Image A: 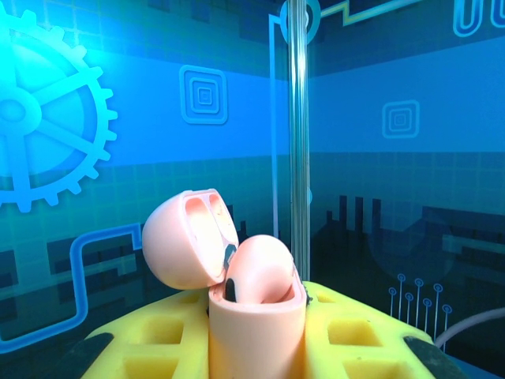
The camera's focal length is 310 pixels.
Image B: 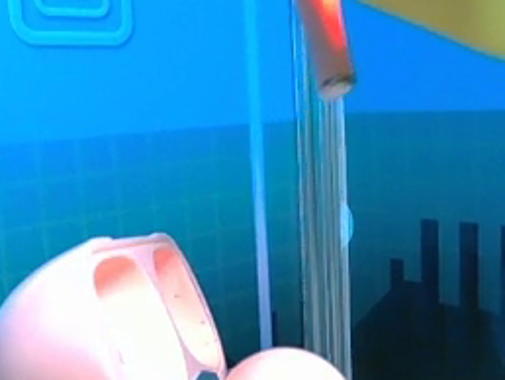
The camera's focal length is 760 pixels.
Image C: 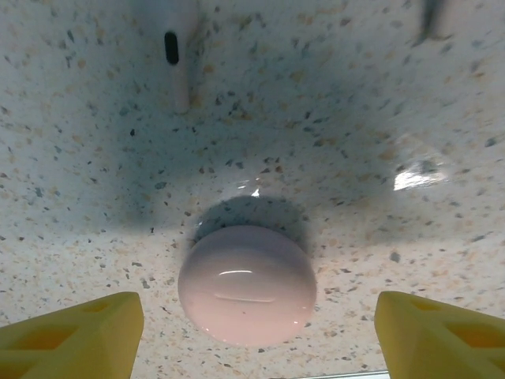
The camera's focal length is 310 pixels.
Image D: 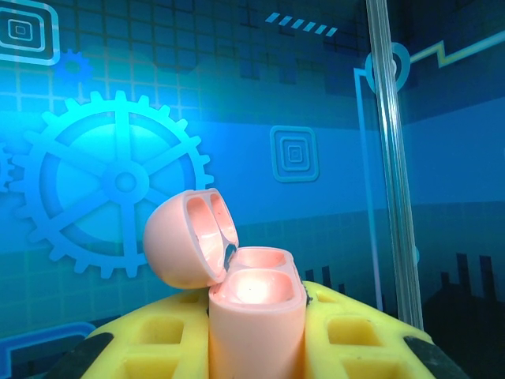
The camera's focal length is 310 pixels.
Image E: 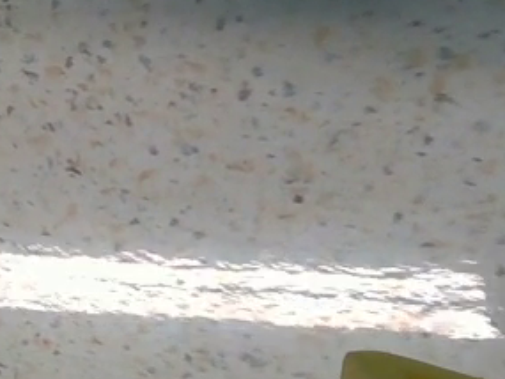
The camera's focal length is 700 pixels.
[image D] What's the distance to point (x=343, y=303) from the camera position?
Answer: Estimated at 78 millimetres.
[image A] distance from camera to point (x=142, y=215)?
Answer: The depth is 570 millimetres.
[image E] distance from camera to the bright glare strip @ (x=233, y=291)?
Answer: I'd say 173 millimetres.
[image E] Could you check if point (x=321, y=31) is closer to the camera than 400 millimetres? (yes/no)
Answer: yes
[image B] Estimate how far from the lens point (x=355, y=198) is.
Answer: Roughly 819 millimetres from the viewpoint.
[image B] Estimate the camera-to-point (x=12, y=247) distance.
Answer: About 596 millimetres.
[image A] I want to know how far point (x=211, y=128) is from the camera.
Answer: The camera is 656 millimetres from point (x=211, y=128).
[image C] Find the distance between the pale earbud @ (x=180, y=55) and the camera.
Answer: Close to 79 millimetres.
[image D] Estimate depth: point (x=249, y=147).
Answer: Roughly 585 millimetres.
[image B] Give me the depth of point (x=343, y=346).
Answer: I'd say 838 millimetres.
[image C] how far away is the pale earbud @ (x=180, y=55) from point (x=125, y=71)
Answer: 25 millimetres or so.
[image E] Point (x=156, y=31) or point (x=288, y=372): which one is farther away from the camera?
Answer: Point (x=288, y=372), by depth.
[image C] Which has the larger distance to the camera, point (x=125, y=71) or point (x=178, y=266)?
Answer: My answer is point (x=178, y=266).
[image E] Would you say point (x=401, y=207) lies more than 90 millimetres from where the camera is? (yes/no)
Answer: yes
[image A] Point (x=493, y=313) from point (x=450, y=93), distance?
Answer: I get 415 millimetres.
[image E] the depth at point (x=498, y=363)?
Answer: The camera is 172 millimetres from point (x=498, y=363).
